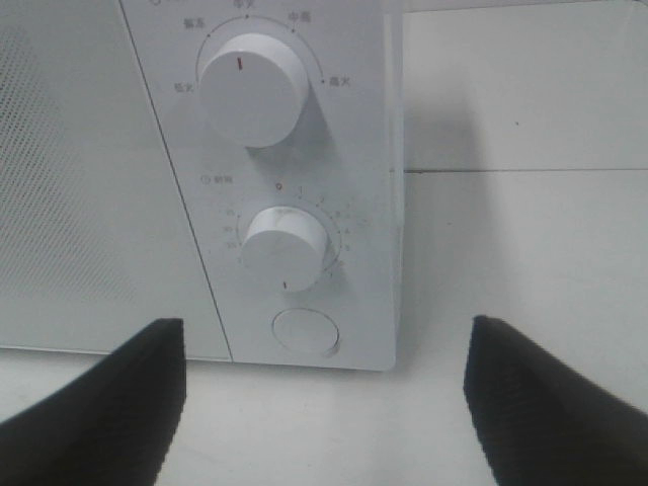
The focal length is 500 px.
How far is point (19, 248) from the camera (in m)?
0.27
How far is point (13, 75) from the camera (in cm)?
21.0
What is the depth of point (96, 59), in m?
0.20
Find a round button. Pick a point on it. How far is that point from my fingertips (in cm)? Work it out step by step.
Where the fingertips would meet: pixel (324, 354), depth: about 12.0 cm
Round button: pixel (305, 331), depth: about 27.4 cm
Forward = object depth - fingertip depth = 27.4 - 12.0 = 15.4 cm
Right of the fingertips: about -1.0 cm
Down from the fingertips: about 2.8 cm
Distance = sqrt(forward^2 + right^2 + down^2) = sqrt(15.4^2 + (-1.0)^2 + 2.8^2) = 15.7 cm
